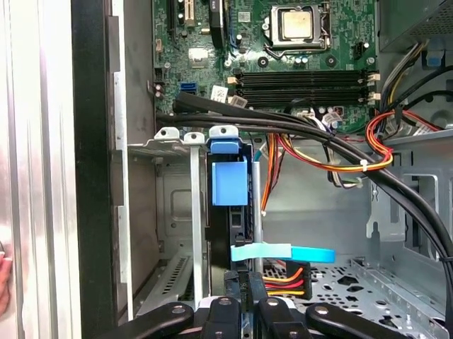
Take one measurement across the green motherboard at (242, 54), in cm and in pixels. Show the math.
Real size ~ 24.5 cm
Edge pixels: (153, 56), (375, 53)
Size in the image = sqrt((375 - 153)**2 + (56 - 53)**2) = 222 px
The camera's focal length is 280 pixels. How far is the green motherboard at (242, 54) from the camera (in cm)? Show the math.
Depth = focal length * real size / size in the image = 280 * 24.5 / 222 = 30.9 cm
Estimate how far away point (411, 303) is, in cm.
21.1
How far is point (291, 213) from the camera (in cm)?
32.5
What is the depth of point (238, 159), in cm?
17.9
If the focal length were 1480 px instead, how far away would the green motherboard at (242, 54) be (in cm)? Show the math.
Depth = focal length * real size / size in the image = 1480 * 24.5 / 222 = 163.3 cm
